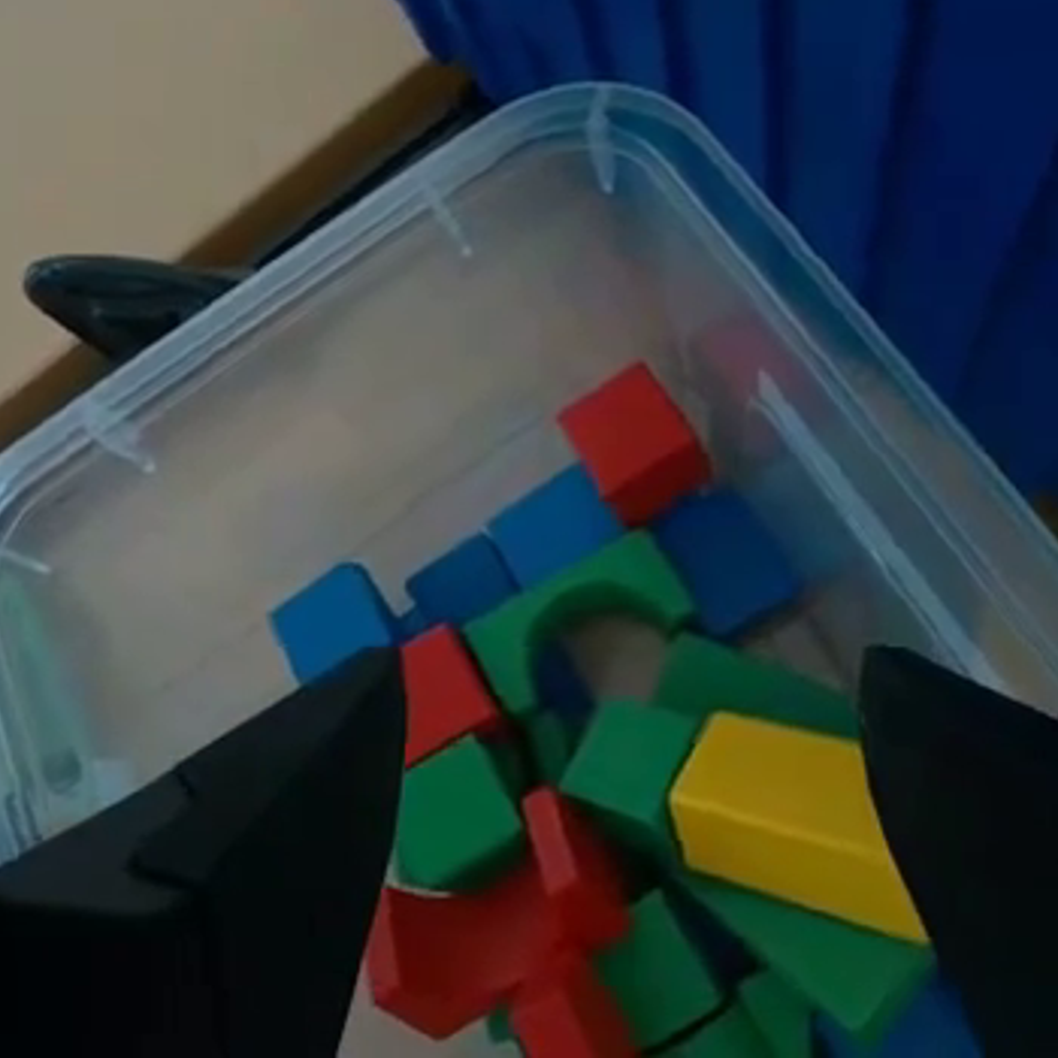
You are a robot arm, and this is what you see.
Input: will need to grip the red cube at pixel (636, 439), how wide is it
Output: Probably around 3.2 cm.
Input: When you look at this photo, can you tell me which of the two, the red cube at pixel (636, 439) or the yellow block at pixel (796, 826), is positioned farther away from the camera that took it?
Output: The red cube is deeper.
